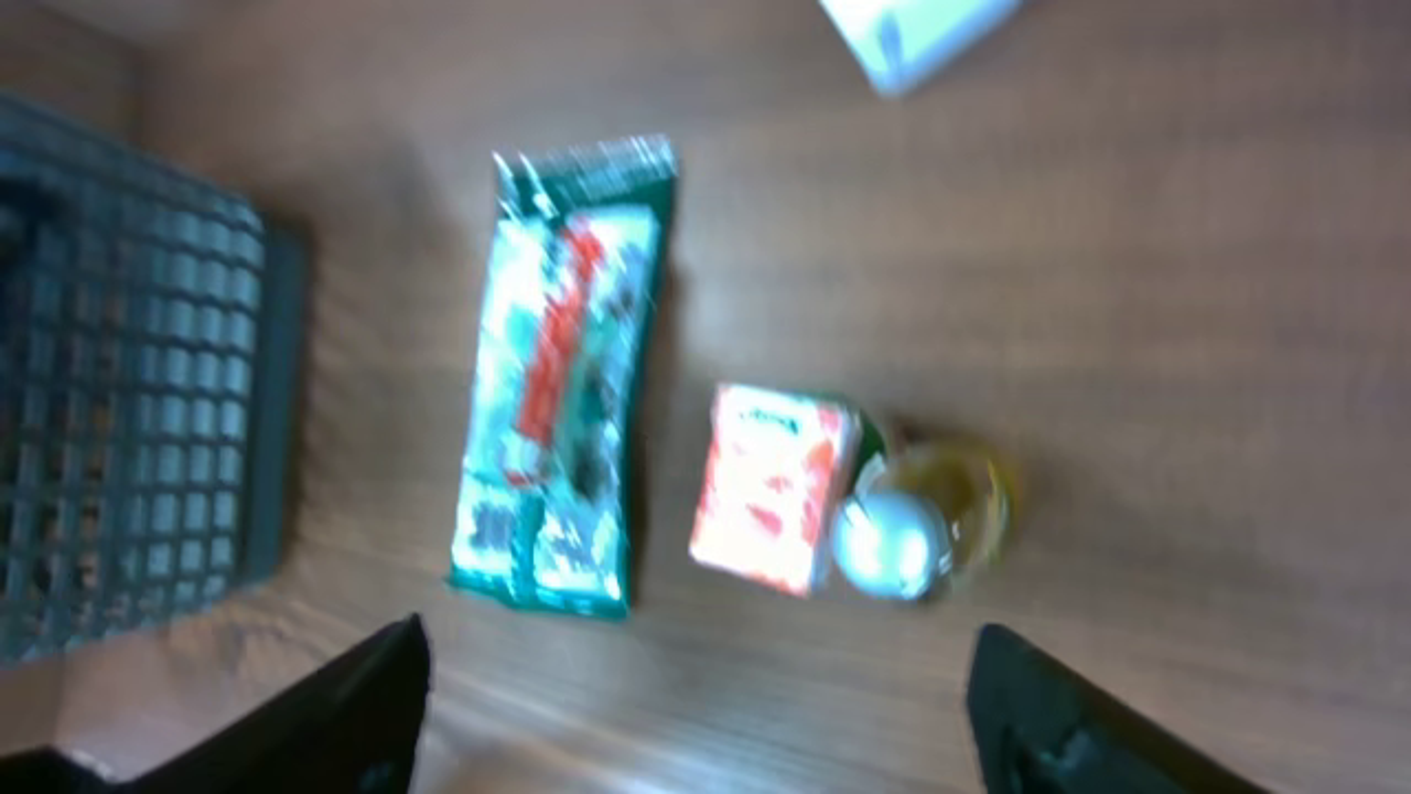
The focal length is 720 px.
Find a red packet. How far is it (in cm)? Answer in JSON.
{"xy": [785, 433], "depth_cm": 27.9}
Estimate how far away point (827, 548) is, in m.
0.281
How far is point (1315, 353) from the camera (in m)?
0.292
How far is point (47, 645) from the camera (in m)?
0.463
